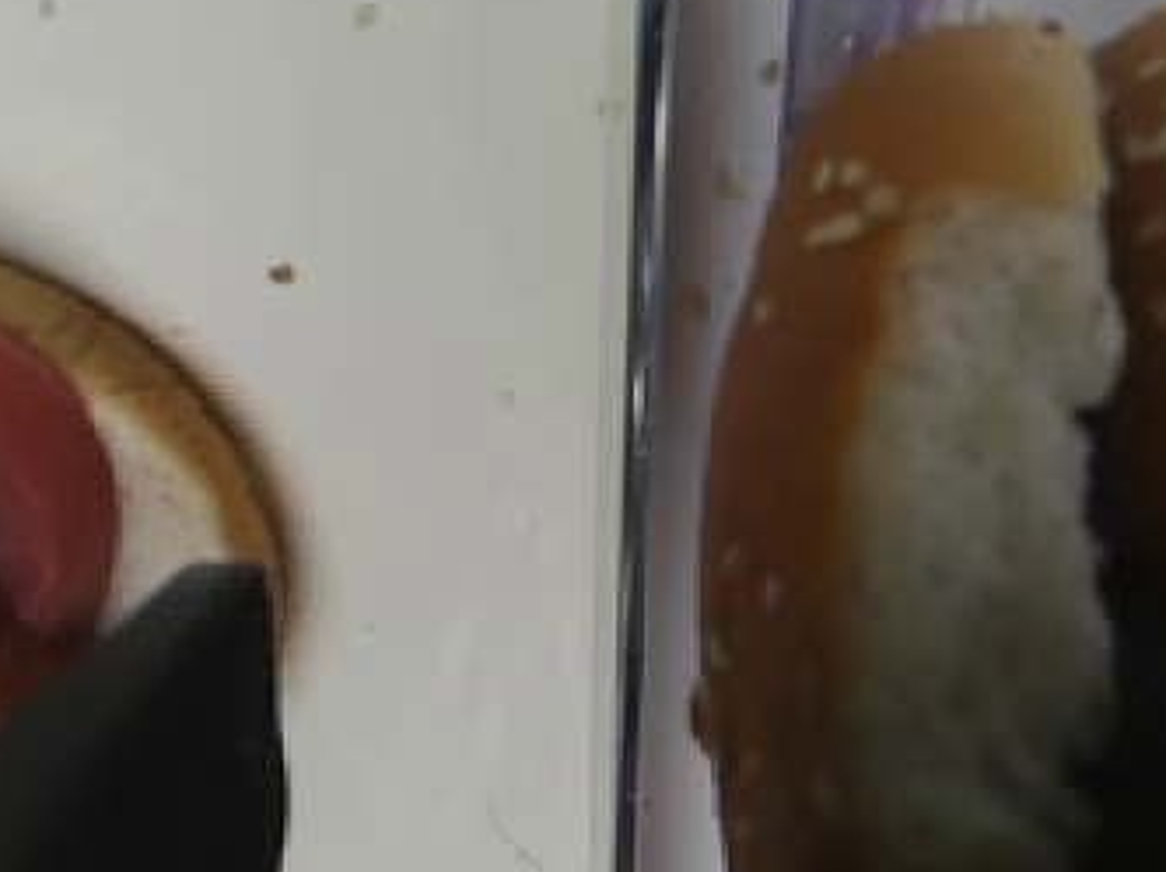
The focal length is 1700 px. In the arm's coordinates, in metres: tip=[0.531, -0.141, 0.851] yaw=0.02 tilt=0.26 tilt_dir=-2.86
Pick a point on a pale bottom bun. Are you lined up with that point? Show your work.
Pale bottom bun: pixel (908, 684)
Spot straight below the gripper: (837, 239)
Gap right in the image ≈ 0.017 m
Gap up in the image ≈ 0.018 m, after correcting for the viewing angle (in raw pixels, the point is below the landing spot)
Image right, in the arm's axes = (cos(yaw), sin(yaw)) = (cos(0.02), sin(0.02)) = (1.000, 0.020)
Image up, in the arm's axes = (-sin(yaw), cos(yaw)) = (-0.020, 1.000)
Move = gap right × image right + gap up × image up = 0.017 × (1.000, 0.020) + 0.018 × (-0.020, 1.000) = (0.017, 0.018) m
New position = tip + move = (0.531, -0.141) + (0.017, 0.018) = (0.548, -0.123) m
Length of the move = √(0.017² + 0.018²) = 0.025 m
Lined up (within 0.02 m)? 0.025 ≥ 0.02, so no
